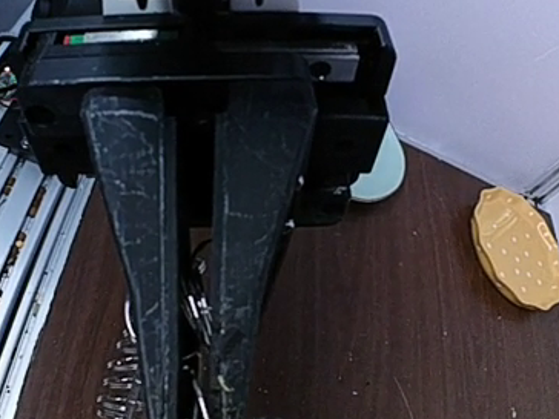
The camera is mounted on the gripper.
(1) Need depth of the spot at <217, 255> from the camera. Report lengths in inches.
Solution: 4.1 inches
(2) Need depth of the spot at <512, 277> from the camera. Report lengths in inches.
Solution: 26.1 inches
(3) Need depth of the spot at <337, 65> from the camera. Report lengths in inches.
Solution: 5.1 inches
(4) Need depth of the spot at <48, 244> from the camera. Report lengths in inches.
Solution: 16.0 inches
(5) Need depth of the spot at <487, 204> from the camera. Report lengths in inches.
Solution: 27.9 inches
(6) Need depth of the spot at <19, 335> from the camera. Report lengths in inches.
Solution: 14.1 inches
